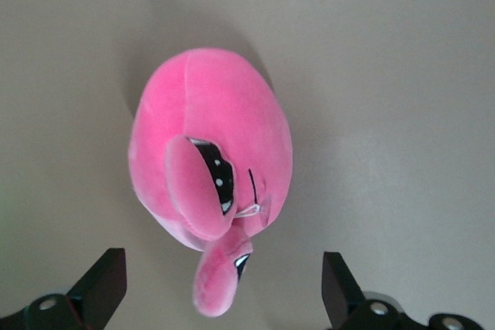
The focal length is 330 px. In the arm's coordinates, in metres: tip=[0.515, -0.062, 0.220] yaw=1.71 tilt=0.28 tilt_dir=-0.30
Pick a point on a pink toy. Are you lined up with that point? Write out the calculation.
Pink toy: pixel (211, 150)
Where the gripper would land: (238, 216)
Gap right in the image ~ -0.013 m
Gap up in the image ~ 0.048 m
Image right, in the arm's axes = (cos(yaw), sin(yaw)) = (cos(1.71), sin(1.71)) = (-0.139, 0.990)
Image up, in the arm's axes = (-sin(yaw), cos(yaw)) = (-0.990, -0.139)
Move = gap right * image right + gap up * image up = -0.013 * (-0.139, 0.990) + 0.048 * (-0.990, -0.139) = (-0.046, -0.020) m
Target = tip + move = (0.515, -0.062) + (-0.046, -0.020) = (0.469, -0.082) m
Distance to move = sqrt((-0.046)**2 + (-0.020)**2) = 0.050 m
Lined up (within 0.02 m)? 0.050 >= 0.02, so no
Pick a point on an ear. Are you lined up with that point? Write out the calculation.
Ear: pixel (226, 254)
Where the gripper would land: (238, 216)
Gap right in the image ~ -0.007 m
Gap up in the image ~ -0.019 m
Image right, in the arm's axes = (cos(yaw), sin(yaw)) = (cos(1.71), sin(1.71)) = (-0.139, 0.990)
Image up, in the arm's axes = (-sin(yaw), cos(yaw)) = (-0.990, -0.139)
Move = gap right * image right + gap up * image up = -0.007 * (-0.139, 0.990) + (-0.019) * (-0.990, -0.139) = (0.020, -0.004) m
Target = tip + move = (0.515, -0.062) + (0.020, -0.004) = (0.535, -0.066) m
Distance to move = sqrt(0.020**2 + (-0.004)**2) = 0.02040 m
Lined up (within 0.02 m)? 0.02040 >= 0.02, so no
